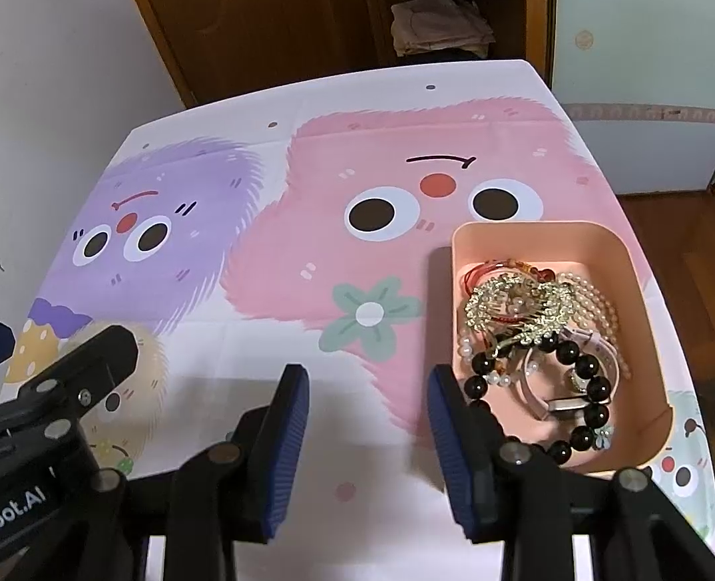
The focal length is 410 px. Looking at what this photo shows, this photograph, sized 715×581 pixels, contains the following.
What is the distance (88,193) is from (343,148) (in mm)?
998

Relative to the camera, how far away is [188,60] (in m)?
1.361

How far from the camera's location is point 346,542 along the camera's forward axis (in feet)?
0.690

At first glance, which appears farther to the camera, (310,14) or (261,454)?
(310,14)

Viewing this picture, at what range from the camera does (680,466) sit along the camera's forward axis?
7.16 inches

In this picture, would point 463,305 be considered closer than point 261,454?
No

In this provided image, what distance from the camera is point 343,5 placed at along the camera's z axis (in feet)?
3.944

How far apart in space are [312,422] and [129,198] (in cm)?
39.7

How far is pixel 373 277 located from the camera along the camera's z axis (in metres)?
0.319

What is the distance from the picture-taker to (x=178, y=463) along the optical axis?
25.7 centimetres

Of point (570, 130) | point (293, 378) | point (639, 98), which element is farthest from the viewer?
point (639, 98)

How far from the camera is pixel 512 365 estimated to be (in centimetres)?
25.2

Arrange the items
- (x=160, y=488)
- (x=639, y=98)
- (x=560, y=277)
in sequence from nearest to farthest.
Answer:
1. (x=160, y=488)
2. (x=560, y=277)
3. (x=639, y=98)

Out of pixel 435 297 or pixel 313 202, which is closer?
pixel 435 297

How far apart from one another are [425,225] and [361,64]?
53.14 inches

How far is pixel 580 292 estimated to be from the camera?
0.270m

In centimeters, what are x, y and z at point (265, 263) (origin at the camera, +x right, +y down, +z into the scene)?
(-8.1, -2.3, 35.0)

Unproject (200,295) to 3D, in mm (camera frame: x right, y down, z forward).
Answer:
(-139, 6, 343)

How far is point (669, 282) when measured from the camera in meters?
0.927

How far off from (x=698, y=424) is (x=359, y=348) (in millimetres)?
251

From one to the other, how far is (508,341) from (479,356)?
0.021 meters

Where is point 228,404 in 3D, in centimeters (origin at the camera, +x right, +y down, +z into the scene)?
(-9.3, 8.3, 27.9)

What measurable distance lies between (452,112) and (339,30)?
1.154 meters
